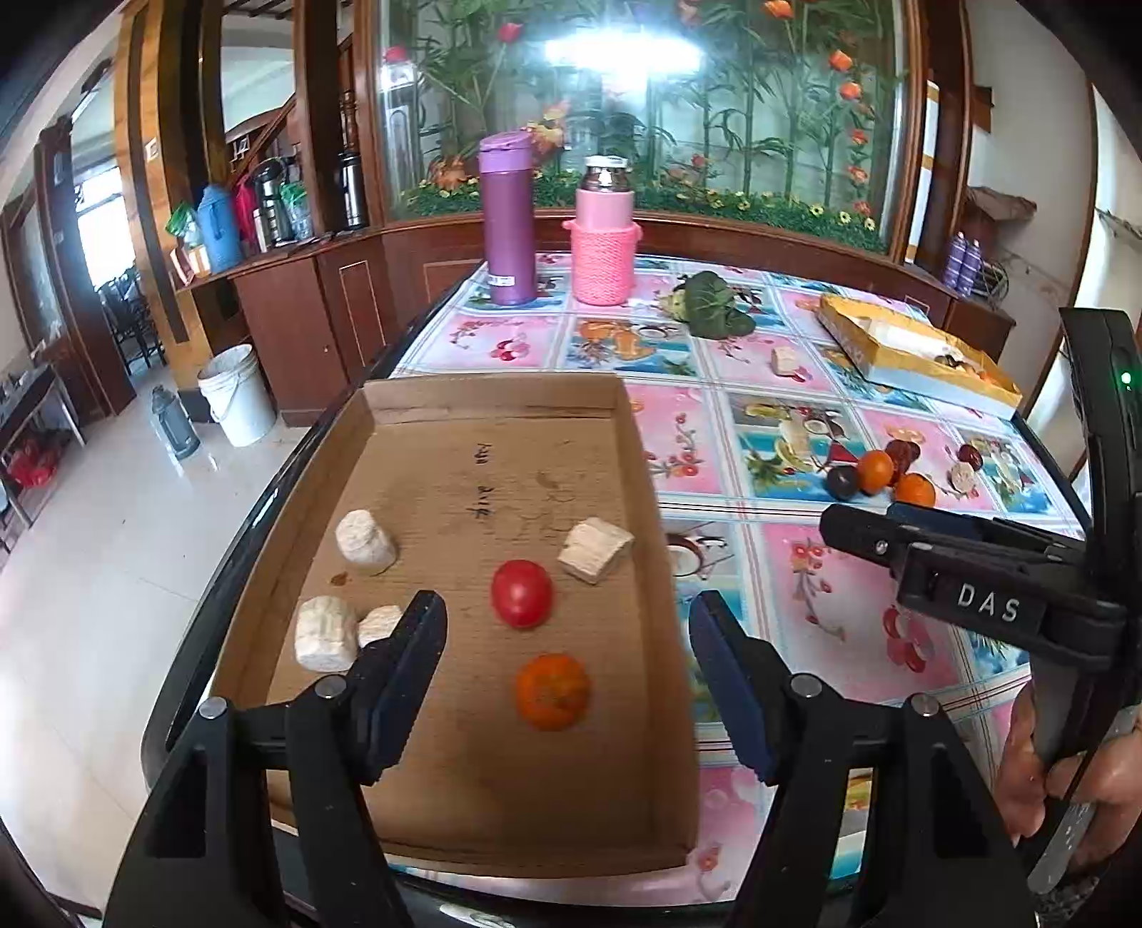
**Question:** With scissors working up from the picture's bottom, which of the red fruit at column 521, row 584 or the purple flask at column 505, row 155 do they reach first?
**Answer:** the red fruit

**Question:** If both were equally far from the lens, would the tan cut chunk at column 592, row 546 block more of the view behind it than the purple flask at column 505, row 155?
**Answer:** no

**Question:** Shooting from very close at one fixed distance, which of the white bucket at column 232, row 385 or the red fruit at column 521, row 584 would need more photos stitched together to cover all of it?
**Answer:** the white bucket

